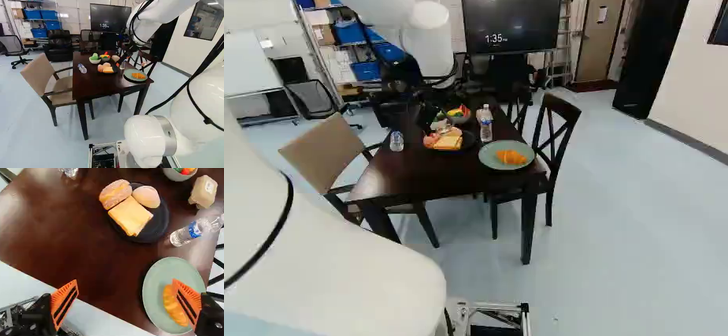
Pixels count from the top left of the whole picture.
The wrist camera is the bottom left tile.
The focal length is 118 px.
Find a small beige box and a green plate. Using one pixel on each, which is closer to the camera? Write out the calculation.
Small beige box: pixel (203, 192), depth ≈ 48.0 cm
Green plate: pixel (155, 286), depth ≈ 41.0 cm
Compare the depths: 41.0 < 48.0
Answer: green plate
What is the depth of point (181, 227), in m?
0.499
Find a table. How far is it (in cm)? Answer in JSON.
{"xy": [51, 228], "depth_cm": 36.3}
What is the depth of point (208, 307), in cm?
11.3
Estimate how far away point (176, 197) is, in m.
0.523
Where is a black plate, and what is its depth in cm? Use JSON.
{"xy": [159, 225], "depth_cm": 46.3}
